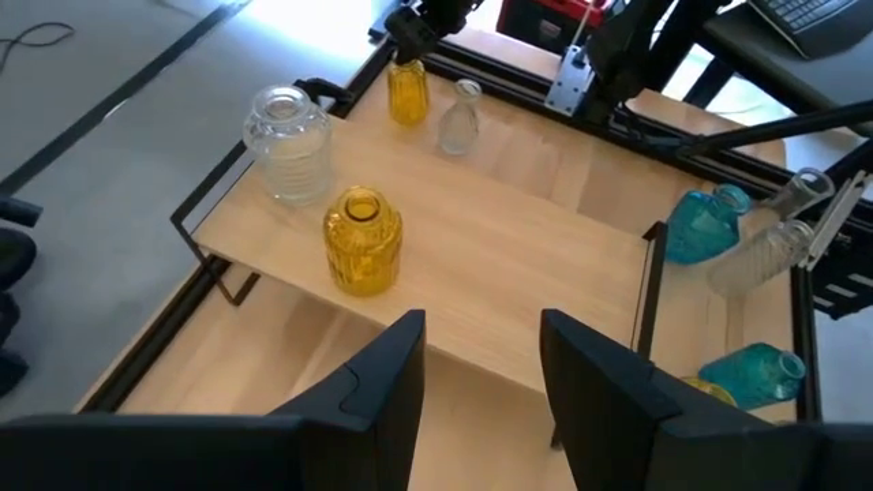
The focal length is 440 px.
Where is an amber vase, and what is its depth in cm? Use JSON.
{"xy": [362, 220], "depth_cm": 32.1}
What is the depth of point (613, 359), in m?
0.077
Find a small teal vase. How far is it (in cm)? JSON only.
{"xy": [704, 217], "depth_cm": 55.4}
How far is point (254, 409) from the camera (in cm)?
46.3
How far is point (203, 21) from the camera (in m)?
2.008
